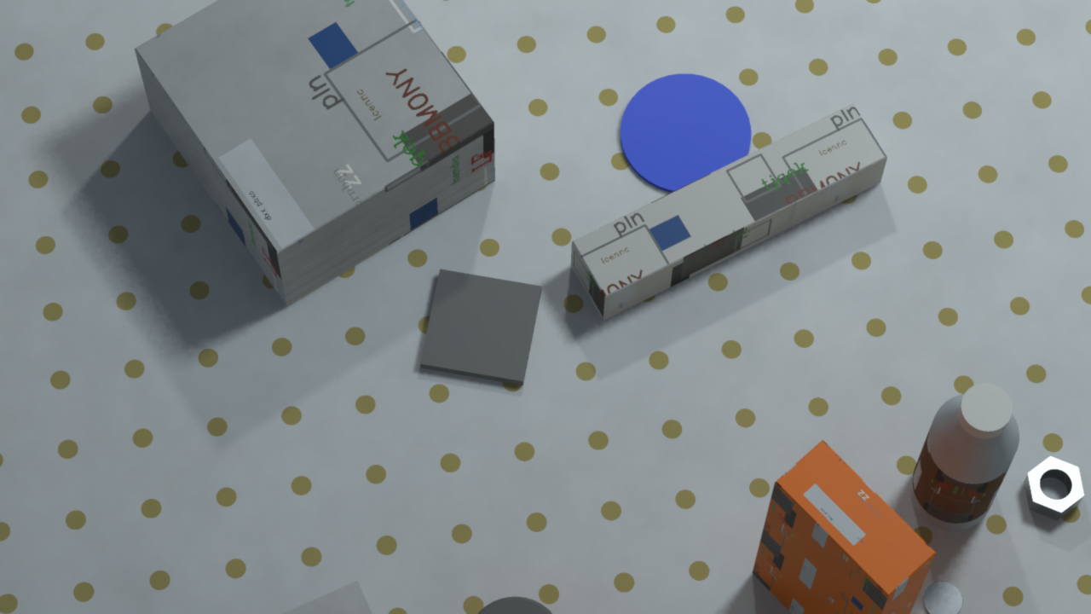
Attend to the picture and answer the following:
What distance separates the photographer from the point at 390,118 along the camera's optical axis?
1869 mm

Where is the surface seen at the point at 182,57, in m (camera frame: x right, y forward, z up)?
(-0.230, 1.884, 0.158)

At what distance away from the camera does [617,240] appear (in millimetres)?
1892

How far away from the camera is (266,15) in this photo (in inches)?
74.64

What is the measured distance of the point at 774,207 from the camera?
1902 mm

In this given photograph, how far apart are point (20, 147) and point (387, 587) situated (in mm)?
390

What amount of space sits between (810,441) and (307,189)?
35.5 centimetres

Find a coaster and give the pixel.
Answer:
[684,130]

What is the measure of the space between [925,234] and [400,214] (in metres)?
0.343

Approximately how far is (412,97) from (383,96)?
1.8 cm

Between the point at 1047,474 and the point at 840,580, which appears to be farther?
the point at 1047,474

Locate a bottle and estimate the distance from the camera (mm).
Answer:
(965,458), 1758 mm

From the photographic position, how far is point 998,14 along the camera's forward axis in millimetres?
2002

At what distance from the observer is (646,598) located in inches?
72.67

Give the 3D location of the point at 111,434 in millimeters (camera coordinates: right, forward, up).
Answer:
(-275, 1883, -81)

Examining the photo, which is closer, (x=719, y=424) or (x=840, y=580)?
(x=840, y=580)

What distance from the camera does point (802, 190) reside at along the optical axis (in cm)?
190.7

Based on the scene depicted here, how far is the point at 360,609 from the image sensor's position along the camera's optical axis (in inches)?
72.36
